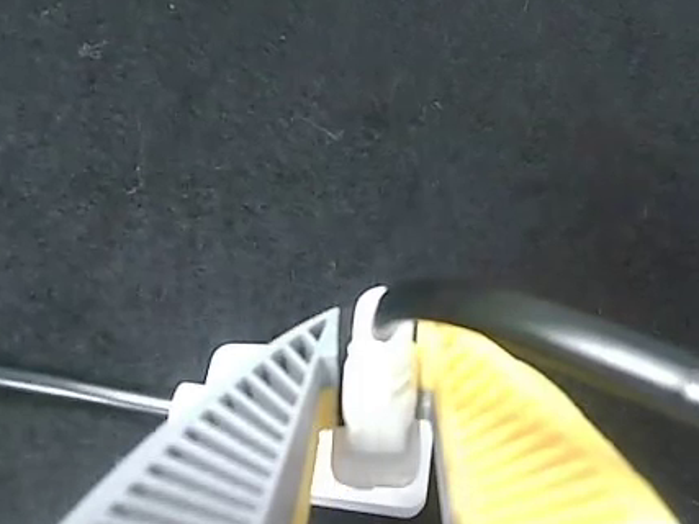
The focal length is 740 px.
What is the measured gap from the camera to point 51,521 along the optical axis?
6.36 inches

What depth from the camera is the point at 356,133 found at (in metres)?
0.203

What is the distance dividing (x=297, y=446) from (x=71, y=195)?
0.378 feet

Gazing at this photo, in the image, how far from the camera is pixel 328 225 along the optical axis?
19.2 cm

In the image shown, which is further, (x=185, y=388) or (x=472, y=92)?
(x=472, y=92)

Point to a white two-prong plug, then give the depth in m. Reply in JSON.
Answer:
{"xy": [378, 406], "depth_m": 0.116}

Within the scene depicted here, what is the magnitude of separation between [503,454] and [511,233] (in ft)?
0.356

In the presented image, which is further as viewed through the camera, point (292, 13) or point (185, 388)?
point (292, 13)

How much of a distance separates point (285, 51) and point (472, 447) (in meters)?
0.146

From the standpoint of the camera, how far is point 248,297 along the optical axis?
183 millimetres

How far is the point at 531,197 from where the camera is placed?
0.654ft

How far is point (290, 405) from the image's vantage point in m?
0.107

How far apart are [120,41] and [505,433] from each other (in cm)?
16.2

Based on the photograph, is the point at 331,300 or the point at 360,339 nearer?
the point at 360,339

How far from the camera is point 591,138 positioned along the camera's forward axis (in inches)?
8.18

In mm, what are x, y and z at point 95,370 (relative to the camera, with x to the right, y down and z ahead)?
(-57, 24, 174)

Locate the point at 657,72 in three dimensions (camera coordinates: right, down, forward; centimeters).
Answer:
(9.4, -5.8, 21.9)

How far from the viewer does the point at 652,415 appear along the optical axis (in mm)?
179
